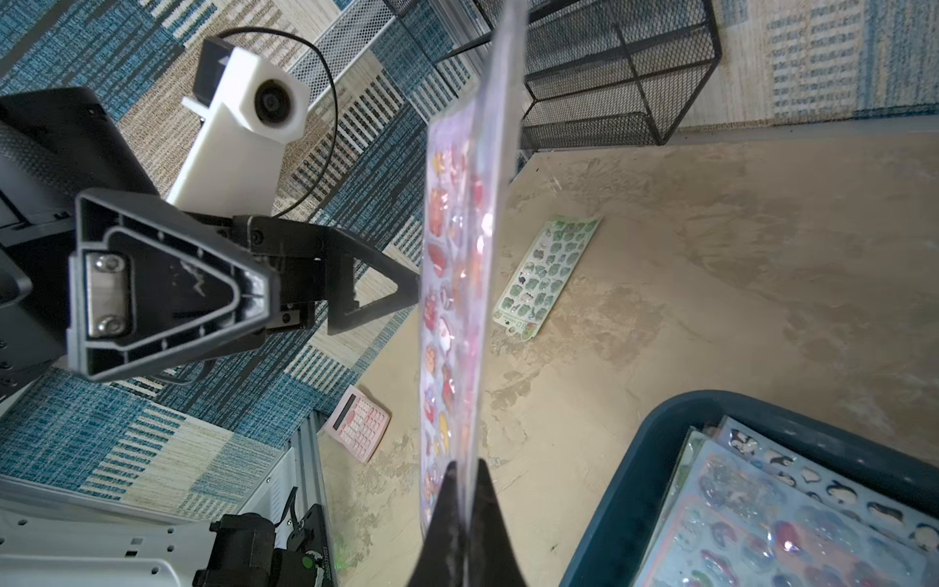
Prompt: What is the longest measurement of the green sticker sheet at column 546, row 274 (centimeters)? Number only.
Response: 19.2

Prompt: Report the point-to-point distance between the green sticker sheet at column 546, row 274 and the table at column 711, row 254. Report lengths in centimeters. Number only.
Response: 19.4

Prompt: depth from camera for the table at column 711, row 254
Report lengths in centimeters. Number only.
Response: 34.4

